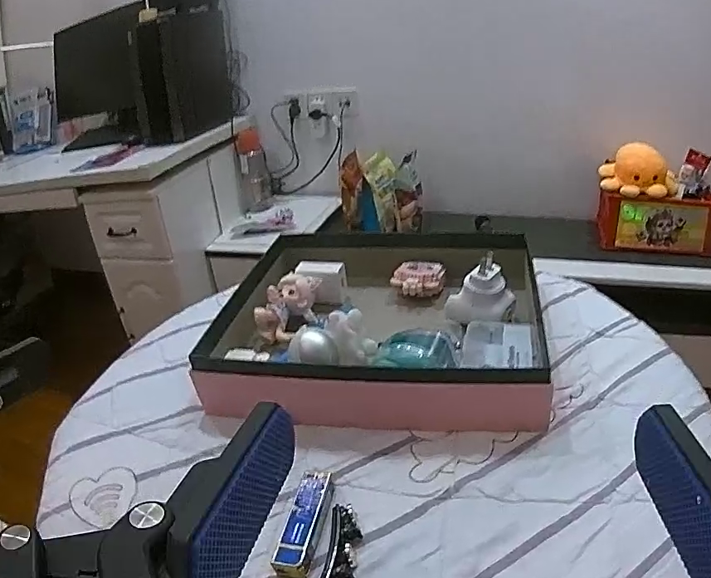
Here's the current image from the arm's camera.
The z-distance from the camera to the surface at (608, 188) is 0.97 m.
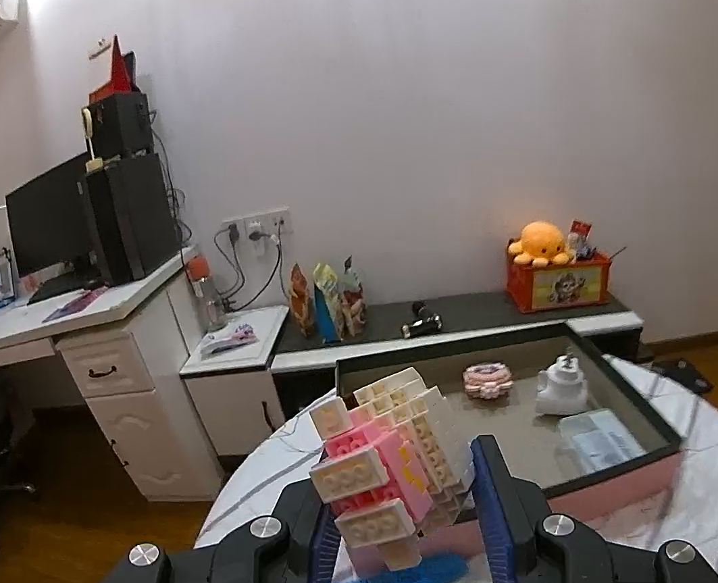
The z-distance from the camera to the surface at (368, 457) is 0.08 m.
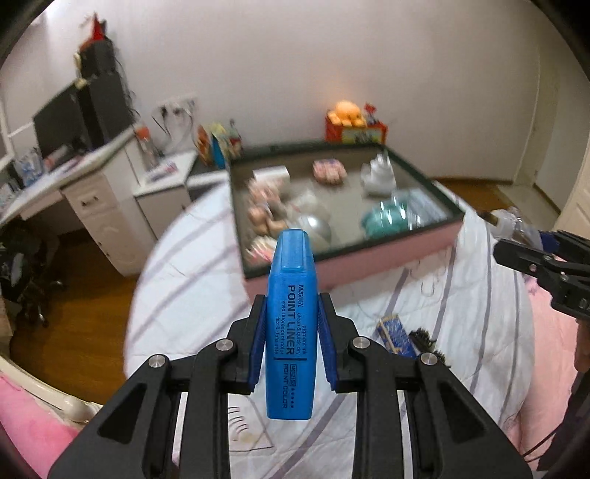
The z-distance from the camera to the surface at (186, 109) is 0.87 m.
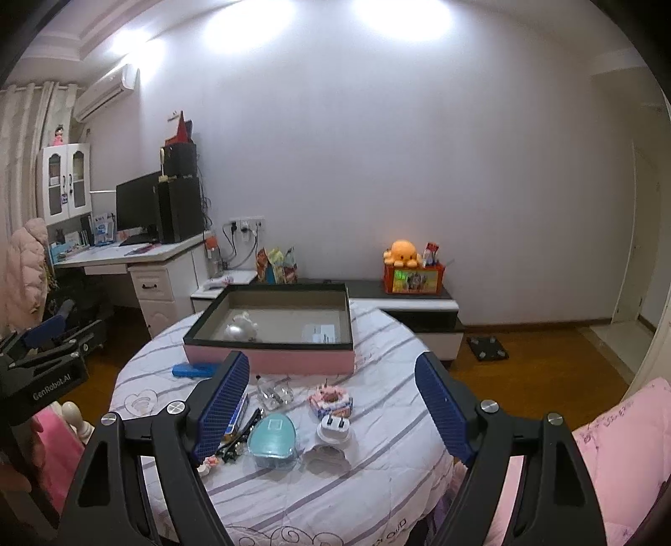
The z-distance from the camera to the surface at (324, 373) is 0.32 m.
